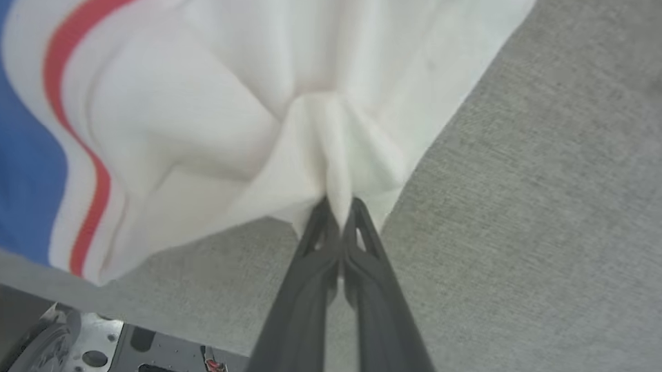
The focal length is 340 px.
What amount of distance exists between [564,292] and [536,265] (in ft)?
0.063

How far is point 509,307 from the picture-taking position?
0.402 feet

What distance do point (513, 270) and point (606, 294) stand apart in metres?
0.043

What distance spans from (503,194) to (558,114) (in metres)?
0.027

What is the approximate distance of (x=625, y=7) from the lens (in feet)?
0.288

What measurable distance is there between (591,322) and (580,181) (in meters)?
0.062

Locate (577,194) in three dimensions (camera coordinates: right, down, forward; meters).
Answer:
(0.079, 0.003, 0.108)

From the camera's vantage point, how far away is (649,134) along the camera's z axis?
104mm

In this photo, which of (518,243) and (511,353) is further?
(511,353)

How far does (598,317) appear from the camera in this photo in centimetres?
12.9

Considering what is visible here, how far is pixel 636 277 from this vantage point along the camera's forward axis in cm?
12.5

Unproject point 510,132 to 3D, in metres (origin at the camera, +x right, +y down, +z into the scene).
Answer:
(0.052, -0.015, 0.098)

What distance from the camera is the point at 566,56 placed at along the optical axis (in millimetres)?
91

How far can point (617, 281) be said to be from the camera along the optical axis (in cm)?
12.4

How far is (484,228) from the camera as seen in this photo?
109 mm

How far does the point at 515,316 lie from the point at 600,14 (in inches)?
3.92

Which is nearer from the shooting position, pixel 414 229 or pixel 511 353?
pixel 414 229

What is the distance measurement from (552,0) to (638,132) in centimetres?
5.2

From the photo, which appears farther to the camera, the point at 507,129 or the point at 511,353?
the point at 511,353

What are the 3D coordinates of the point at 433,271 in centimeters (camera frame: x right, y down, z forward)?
(3.5, 2.9, 11.6)

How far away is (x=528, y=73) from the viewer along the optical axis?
9.3cm
